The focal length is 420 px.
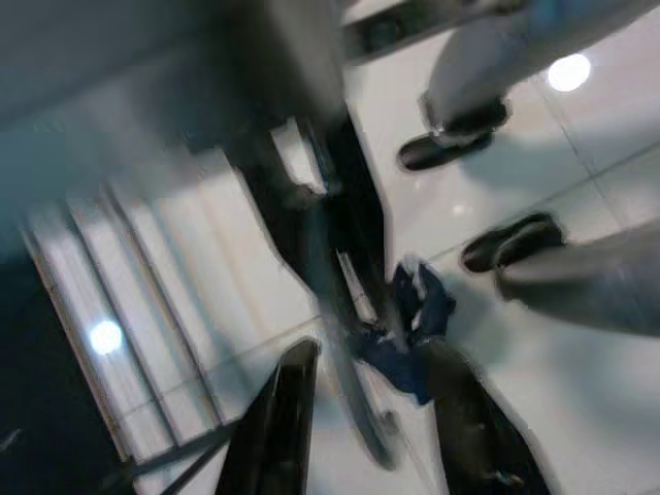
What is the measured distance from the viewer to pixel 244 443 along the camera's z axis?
78 millimetres

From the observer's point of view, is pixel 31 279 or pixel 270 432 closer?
pixel 270 432

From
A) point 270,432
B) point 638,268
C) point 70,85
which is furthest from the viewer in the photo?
point 638,268

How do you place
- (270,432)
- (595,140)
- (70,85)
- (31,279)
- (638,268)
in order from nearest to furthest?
(270,432) < (70,85) < (638,268) < (595,140) < (31,279)

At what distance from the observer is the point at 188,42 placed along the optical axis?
0.10 metres

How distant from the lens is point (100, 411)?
38.09 inches

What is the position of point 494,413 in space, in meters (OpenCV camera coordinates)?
(0.032, 0.033, 0.082)

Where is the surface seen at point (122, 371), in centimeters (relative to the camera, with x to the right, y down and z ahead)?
(-48.8, 28.5, 95.7)

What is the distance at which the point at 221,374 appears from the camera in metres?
0.92

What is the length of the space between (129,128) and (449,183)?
72.8cm

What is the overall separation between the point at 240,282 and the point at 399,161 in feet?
1.38

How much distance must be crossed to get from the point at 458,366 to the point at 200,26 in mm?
98

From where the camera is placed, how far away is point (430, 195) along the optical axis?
2.603ft

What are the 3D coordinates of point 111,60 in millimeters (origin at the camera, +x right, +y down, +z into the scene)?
(-53, -45, 100)

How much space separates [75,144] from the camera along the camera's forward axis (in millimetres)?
115

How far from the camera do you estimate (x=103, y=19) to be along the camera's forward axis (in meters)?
0.09

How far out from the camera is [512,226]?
75.2 cm

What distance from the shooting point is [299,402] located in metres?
0.09

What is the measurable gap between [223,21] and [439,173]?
0.73 metres

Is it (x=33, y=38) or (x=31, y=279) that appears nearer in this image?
(x=33, y=38)

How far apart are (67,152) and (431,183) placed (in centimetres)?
72.9

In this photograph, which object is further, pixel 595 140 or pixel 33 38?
pixel 595 140
